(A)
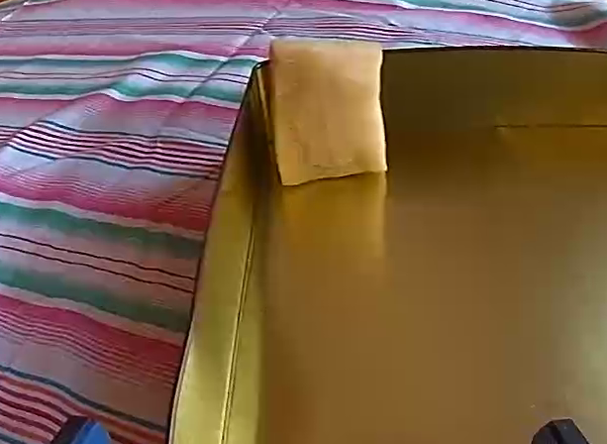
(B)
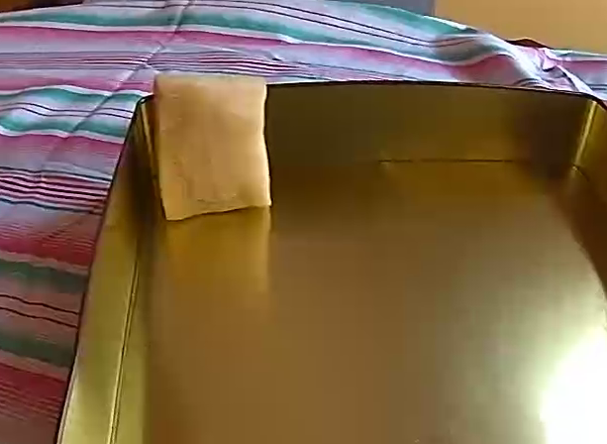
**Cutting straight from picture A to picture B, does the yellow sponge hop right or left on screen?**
left

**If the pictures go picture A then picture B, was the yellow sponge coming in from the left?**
no

